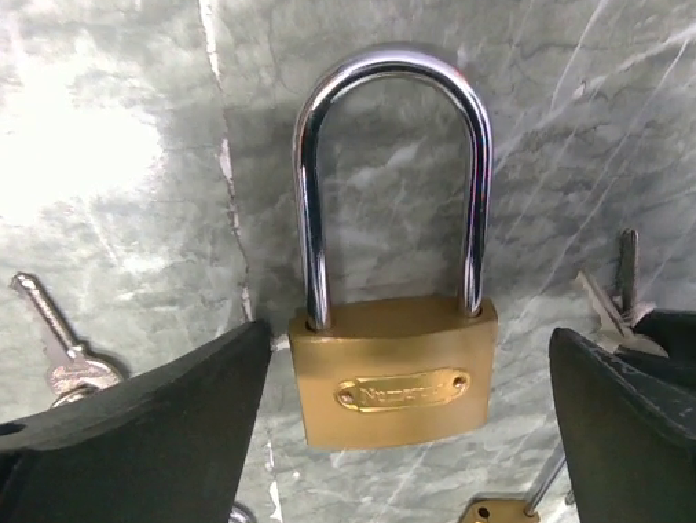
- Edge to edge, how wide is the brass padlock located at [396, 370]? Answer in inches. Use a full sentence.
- The width across the brass padlock located at [396, 370] works out to 1.9 in.
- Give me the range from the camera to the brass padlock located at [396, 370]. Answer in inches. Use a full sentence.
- The estimated depth of the brass padlock located at [396, 370] from the camera is 5.8 in.
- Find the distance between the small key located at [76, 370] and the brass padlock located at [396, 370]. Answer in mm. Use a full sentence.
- The small key located at [76, 370] and the brass padlock located at [396, 370] are 88 mm apart.
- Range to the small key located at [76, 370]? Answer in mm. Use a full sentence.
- The small key located at [76, 370] appears at a camera distance of 147 mm.
